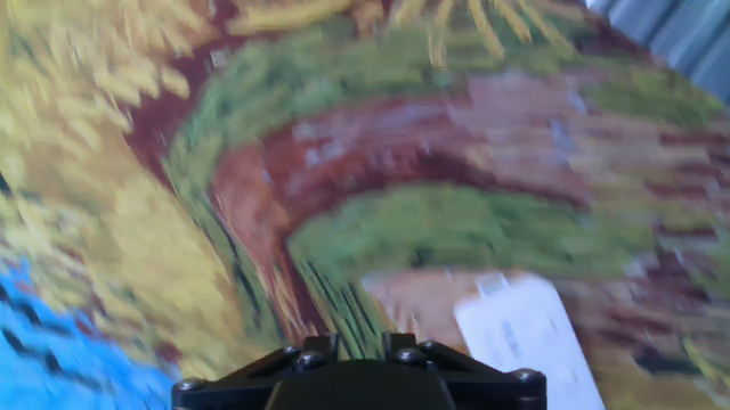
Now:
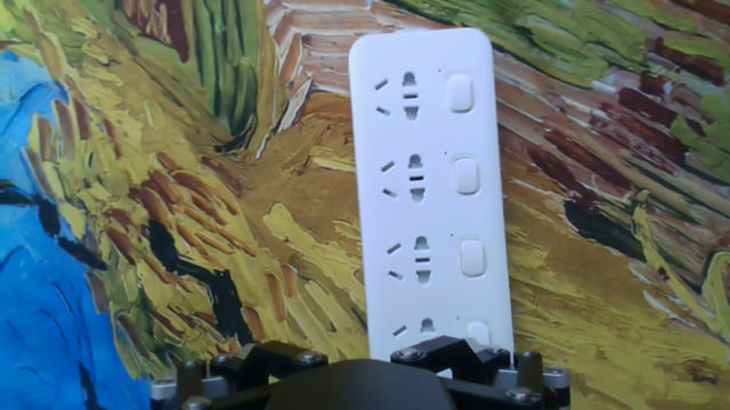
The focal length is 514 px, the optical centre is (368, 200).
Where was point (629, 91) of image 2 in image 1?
[652, 268]
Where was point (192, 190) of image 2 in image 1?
out of view
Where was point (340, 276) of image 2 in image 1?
out of view
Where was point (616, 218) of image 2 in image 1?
[671, 351]
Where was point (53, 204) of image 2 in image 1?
out of view
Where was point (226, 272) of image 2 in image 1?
out of view
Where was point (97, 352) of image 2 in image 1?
out of view
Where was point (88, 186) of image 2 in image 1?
out of view
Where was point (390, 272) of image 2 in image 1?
out of view
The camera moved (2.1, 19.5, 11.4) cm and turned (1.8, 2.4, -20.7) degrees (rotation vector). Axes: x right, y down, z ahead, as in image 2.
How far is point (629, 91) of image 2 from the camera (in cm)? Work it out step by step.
Same point in image 1: (652, 268)
Lens distortion: small
With the camera's turn undone = (652, 268) rotated by (-1.8, -2.4, 20.7) degrees = (583, 374)
Shift in y = 374 - 91 = 283 px
Pixels from centre = 374 - 200 = 174 px
Depth = (focal length * move down - pixels from centre * move ahead) / shift = (514 * 19.5 - 174 * 11.4) / 283 = (10023 - 1983.6) / 283 = 8039.4 / 283 = 28.4 cm
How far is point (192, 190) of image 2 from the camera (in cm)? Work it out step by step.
Same point in image 1: out of view, so can't triangulate
Depth ~ 28.5 cm
